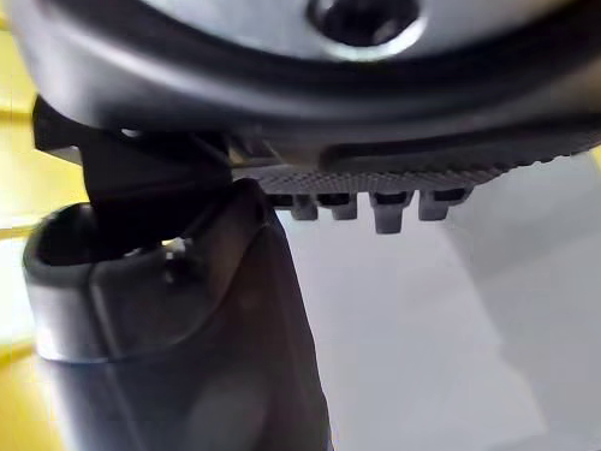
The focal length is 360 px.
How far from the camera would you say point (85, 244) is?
2.52 inches

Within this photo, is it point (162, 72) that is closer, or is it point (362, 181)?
point (162, 72)

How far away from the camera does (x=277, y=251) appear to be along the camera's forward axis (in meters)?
0.07

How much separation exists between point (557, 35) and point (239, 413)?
0.237ft

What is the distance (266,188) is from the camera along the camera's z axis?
9.2 cm

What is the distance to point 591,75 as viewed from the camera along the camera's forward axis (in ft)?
0.16

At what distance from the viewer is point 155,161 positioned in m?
0.06

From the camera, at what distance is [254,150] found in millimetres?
68

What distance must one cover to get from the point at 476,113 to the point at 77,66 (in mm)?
57

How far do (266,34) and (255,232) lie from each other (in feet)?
0.11

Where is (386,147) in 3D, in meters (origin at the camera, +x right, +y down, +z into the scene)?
(0.014, -0.013, 0.061)

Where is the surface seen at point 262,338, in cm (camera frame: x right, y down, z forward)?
(-0.7, 2.0, 6.5)

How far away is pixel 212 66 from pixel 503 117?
0.04 m

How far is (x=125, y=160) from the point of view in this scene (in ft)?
0.21

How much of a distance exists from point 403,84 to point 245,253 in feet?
0.12

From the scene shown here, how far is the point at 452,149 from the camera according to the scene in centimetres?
6.0

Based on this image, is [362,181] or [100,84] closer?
[100,84]

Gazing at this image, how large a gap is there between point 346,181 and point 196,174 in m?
0.03

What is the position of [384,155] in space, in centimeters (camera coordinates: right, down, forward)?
(1.5, -1.2, 6.4)

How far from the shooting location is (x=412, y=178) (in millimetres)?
75
